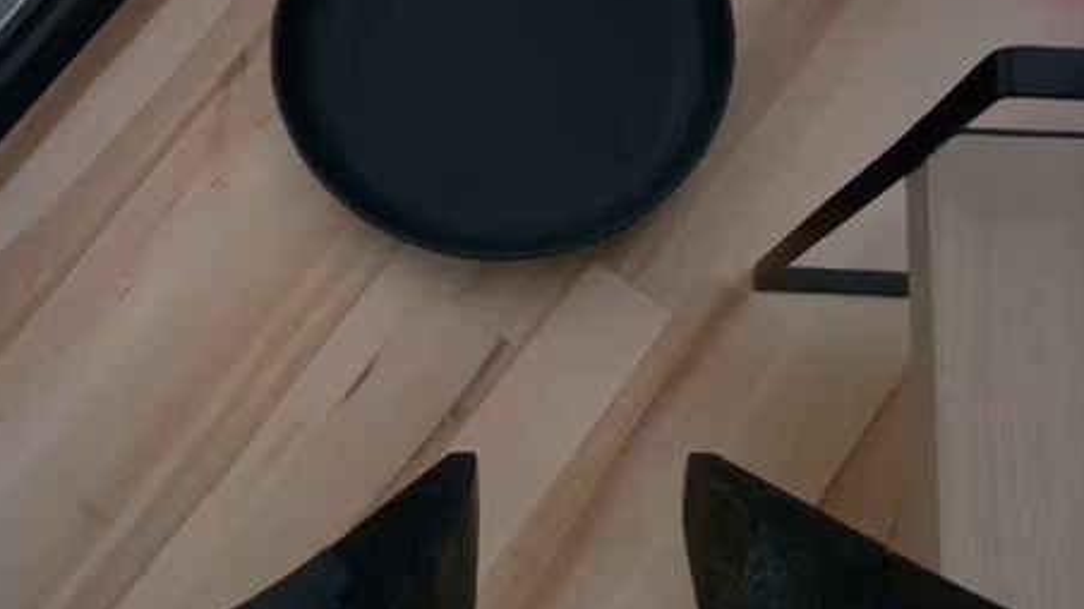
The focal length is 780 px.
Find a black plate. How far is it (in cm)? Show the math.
Position in the image: (504, 51)
Edges: (276, 91), (727, 91)
Apparent size = 727 - 276 = 451 px
Actual size ≈ 19.1 cm
Depth = focal length × actual size / apparent size = 780 × 19.1 / 451 = 33.0 cm
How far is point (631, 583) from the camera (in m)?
0.319
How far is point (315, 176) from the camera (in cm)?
32.1
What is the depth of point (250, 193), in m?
0.349
